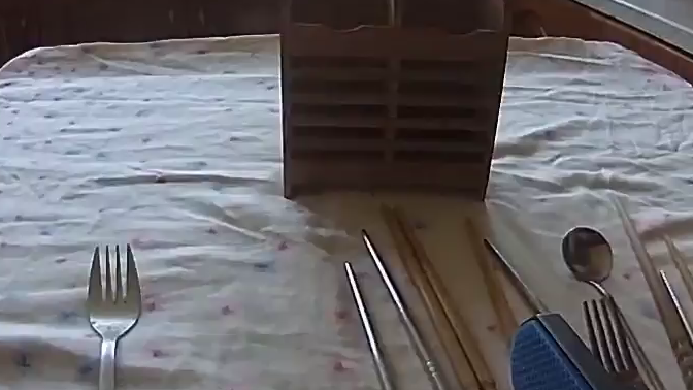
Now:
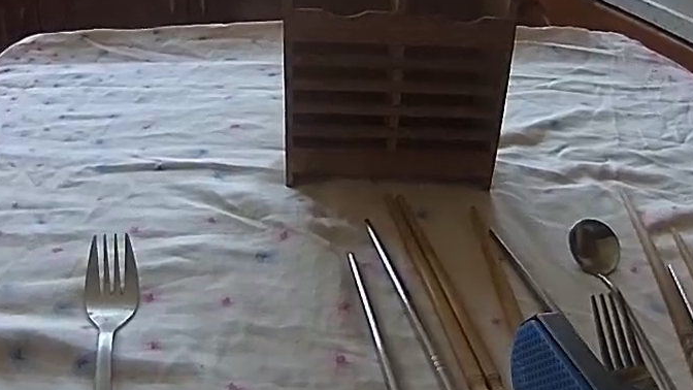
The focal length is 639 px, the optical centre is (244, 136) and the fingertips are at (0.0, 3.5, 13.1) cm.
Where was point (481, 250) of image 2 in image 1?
[476, 259]
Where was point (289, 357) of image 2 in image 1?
[289, 363]
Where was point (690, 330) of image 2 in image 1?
[682, 335]
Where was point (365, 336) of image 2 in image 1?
[362, 344]
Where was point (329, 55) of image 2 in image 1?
[326, 68]
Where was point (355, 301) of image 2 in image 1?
[353, 309]
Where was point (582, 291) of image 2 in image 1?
[574, 298]
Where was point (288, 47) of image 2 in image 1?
[285, 61]
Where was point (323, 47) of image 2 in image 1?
[320, 61]
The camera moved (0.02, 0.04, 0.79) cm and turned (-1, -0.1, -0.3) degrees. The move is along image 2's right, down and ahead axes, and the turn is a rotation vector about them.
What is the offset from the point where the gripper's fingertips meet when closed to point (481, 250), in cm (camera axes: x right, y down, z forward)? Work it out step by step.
Match in image 1: (476, 259)
Lens distortion: too large to triangulate
Depth ≈ 34.0 cm
Right of the camera ≈ 13.4 cm
Down from the camera ≈ 6.4 cm
From the fingertips = (right, down, depth) − fingertips = (13.4, 6.4, 34.0) − (0.0, 3.5, 13.1) = (13.4, 2.9, 20.9) cm
Would the fingertips close on that exact spot? no
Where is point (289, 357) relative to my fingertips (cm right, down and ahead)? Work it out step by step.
Match in image 1: (289, 363)
Lens distortion: small
With the camera's turn undone = (289, 363) rotated by (1, 0.1, 0.3) degrees = (289, 351)
Parallax in y = 351 − 357 = -6 px, too small to triangulate
Depth ≈ 26.9 cm
Right of the camera ≈ 2.0 cm
Down from the camera ≈ 9.7 cm
From the fingertips = (right, down, depth) − fingertips = (2.0, 9.7, 26.9) − (0.0, 3.5, 13.1) = (2.0, 6.2, 13.8) cm
Would the fingertips close on that exact spot? no
